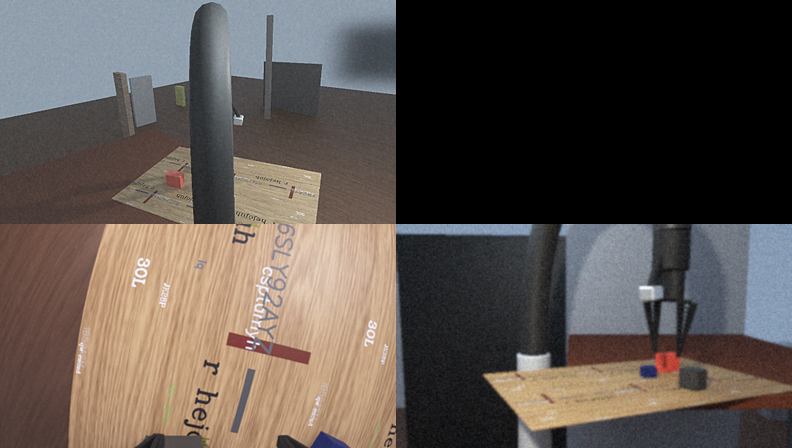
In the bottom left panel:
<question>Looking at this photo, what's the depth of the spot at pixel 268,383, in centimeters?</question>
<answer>It's roughly 18cm from the lens.</answer>
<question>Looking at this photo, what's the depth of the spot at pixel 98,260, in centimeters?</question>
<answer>It's roughly 18cm from the lens.</answer>
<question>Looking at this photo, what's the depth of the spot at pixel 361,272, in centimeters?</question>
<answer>It's roughly 17cm from the lens.</answer>
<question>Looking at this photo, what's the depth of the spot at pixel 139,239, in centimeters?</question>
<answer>It's roughly 18cm from the lens.</answer>
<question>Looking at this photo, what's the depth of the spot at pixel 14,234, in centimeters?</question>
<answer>It's roughly 84cm from the lens.</answer>
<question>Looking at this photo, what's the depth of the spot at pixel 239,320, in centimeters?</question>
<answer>It's roughly 18cm from the lens.</answer>
